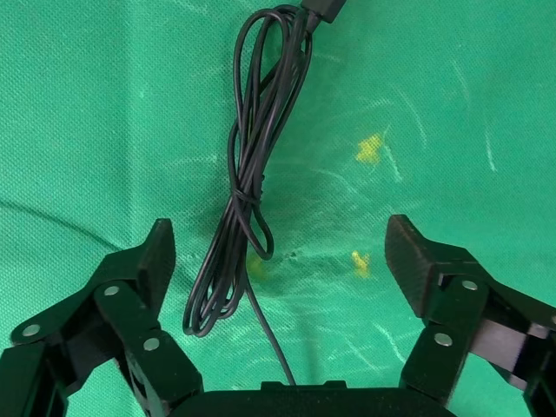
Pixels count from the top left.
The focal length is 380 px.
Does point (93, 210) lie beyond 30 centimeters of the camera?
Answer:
Nope.
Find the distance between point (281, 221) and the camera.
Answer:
It's about 18.1 centimeters away.
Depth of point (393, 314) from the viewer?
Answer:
Roughly 21.0 centimeters from the viewpoint.
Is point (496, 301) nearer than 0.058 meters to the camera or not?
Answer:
Nope.
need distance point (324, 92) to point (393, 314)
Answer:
Close to 12.4 centimeters.
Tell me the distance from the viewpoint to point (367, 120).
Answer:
18.5 centimeters or so.
